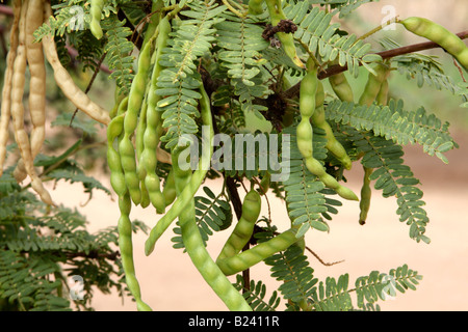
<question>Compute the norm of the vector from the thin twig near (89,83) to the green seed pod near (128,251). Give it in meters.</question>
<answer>0.127</answer>
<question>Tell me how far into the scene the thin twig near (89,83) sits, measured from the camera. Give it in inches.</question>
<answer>22.9</answer>
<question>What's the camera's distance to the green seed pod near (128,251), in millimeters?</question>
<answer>525</answer>
